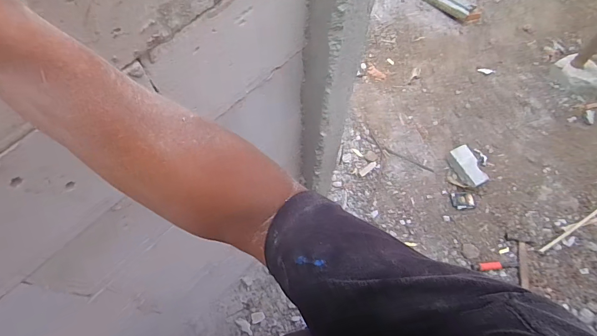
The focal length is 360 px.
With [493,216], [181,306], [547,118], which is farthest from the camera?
[547,118]

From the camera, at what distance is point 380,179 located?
1.613 metres

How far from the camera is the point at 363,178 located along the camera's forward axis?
1.604m

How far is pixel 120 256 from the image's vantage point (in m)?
1.301

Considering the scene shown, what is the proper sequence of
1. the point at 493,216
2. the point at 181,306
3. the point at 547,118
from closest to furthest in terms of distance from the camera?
the point at 181,306 → the point at 493,216 → the point at 547,118

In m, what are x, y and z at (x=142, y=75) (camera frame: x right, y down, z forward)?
(-0.185, -0.110, 0.426)

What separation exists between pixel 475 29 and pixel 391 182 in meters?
1.069

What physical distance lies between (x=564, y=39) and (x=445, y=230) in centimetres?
147.5

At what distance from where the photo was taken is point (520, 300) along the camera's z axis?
205 mm

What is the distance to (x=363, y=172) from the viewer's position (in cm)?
162.0

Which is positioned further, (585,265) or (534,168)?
(534,168)

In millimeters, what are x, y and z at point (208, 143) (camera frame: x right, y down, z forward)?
(-63, -17, 252)

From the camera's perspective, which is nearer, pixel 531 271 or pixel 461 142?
pixel 531 271

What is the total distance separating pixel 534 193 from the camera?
153.7cm

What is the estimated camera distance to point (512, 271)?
1.428 m

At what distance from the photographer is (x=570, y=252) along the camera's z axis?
1432mm

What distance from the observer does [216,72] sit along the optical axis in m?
0.528

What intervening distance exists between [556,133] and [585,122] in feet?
0.566

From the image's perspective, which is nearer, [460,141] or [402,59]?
[460,141]

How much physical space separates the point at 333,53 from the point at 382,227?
3.216 feet

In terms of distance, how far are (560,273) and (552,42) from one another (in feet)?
4.364

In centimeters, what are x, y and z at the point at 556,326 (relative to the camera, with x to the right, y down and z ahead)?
(13.9, 8.6, 19.5)

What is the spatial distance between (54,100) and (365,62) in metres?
1.861
